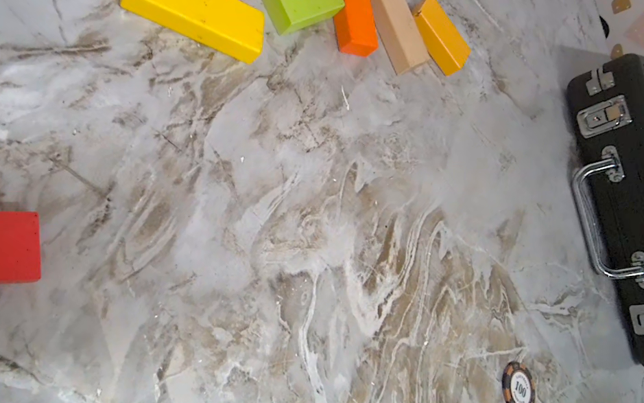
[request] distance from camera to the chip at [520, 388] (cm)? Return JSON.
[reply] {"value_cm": 42.2}
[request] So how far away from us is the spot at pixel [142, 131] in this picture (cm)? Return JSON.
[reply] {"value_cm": 25.4}
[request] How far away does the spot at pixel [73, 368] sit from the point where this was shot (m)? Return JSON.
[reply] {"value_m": 0.196}
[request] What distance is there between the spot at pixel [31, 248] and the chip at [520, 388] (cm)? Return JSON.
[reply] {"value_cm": 39.6}
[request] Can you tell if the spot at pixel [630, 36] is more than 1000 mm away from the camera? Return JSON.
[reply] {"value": false}
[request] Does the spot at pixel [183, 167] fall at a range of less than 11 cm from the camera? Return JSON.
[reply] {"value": false}
